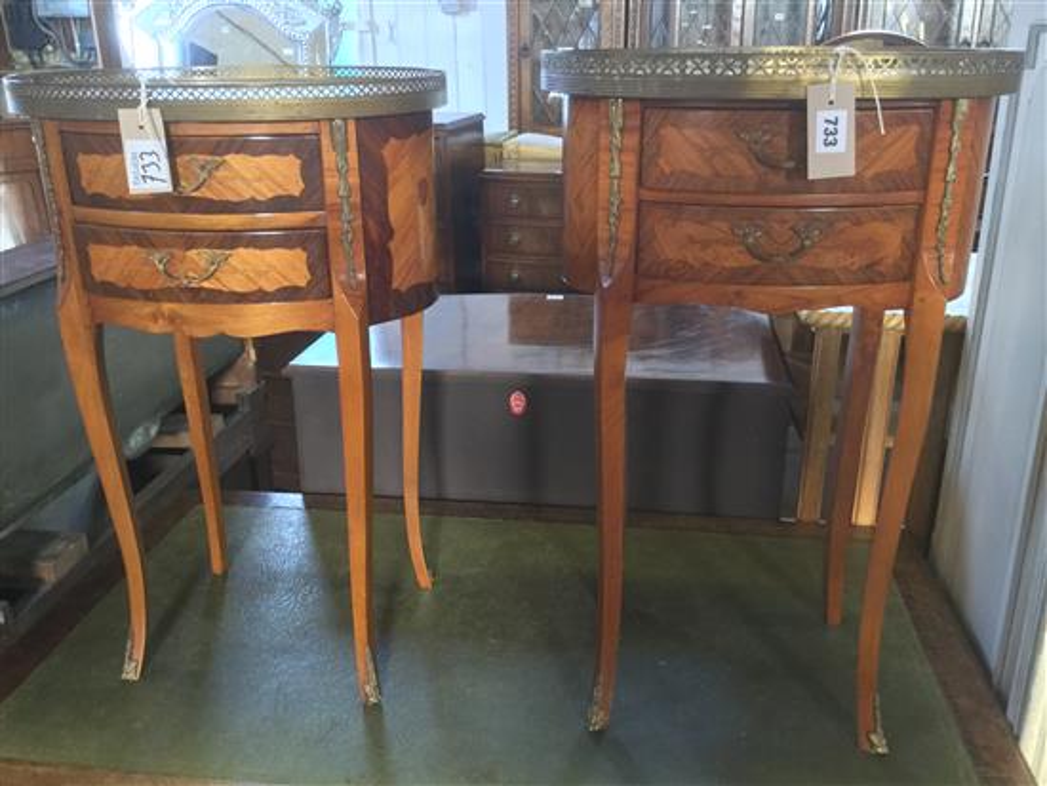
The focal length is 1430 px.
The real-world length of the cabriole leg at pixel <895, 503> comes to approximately 0.5 metres.
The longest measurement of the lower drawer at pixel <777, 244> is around 0.3 metres.
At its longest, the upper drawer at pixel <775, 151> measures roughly 0.3 metres.
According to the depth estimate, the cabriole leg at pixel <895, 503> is 1.5 metres from the camera.
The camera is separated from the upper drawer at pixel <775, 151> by 1.4 metres.
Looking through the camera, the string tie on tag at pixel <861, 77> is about 1.3 metres away.
